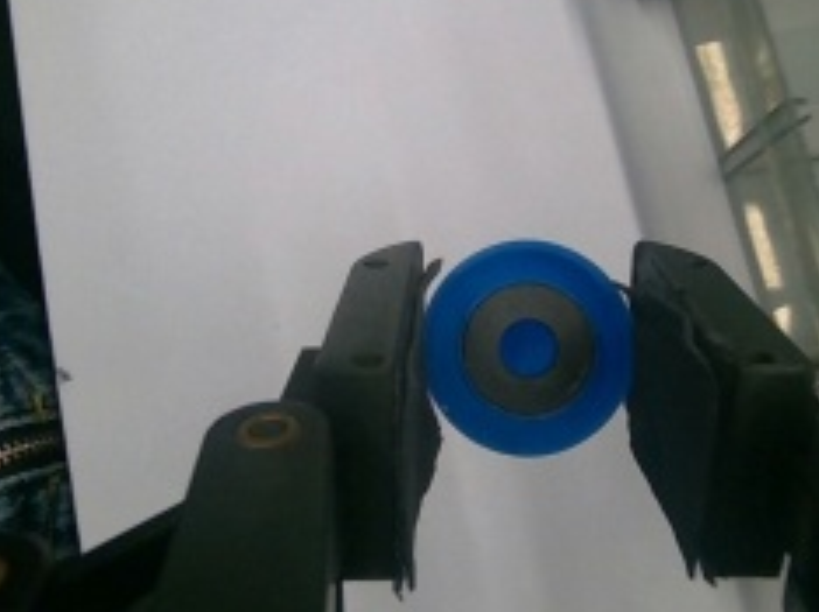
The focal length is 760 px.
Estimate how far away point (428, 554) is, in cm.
16.3
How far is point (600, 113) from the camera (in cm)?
18.0
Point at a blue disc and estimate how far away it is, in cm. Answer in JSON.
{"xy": [526, 316], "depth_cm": 9.3}
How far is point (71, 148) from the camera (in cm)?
17.6
